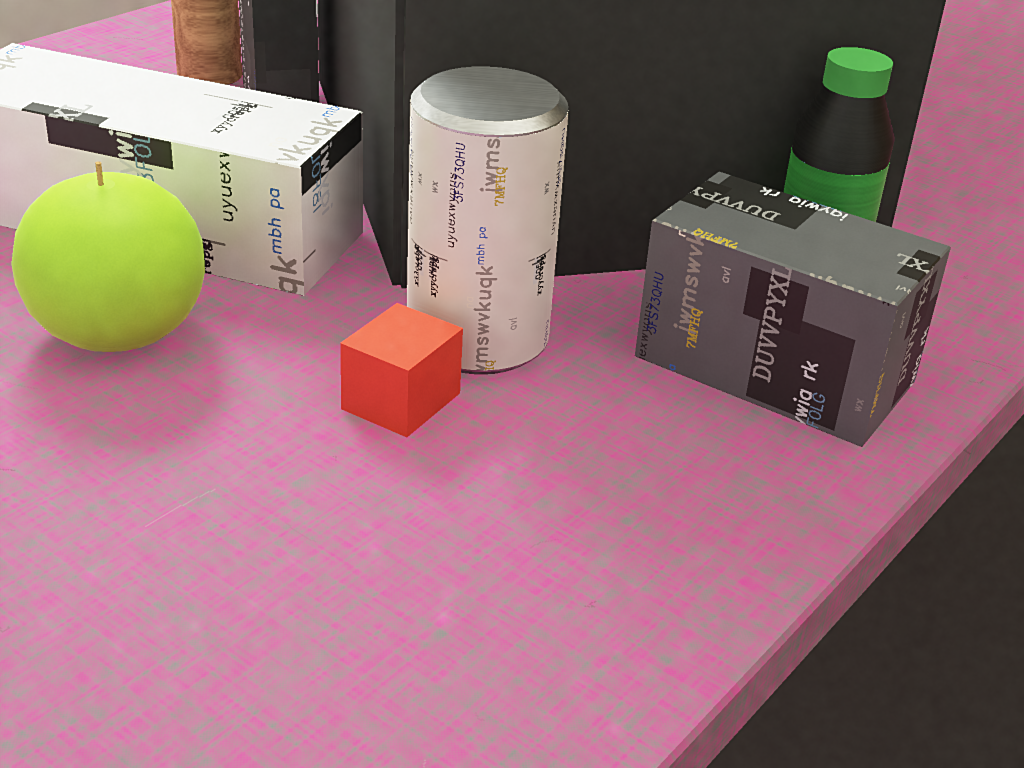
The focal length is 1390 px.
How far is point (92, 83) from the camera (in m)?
0.694
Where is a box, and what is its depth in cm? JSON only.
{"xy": [197, 146], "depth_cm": 64.2}
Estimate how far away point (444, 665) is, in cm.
47.4
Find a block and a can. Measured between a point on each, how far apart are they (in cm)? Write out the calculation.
Block: at (401, 369), depth ≈ 56.2 cm
Can: at (486, 209), depth ≈ 57.1 cm
Difference across the image ≈ 7.4 cm
Depth difference = 57.1 - 56.2 = 0.9 cm
Total distance = √(difference across the image² + depth difference²) = √(7.4² + 0.9²) = 7.5 cm
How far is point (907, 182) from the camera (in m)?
0.814
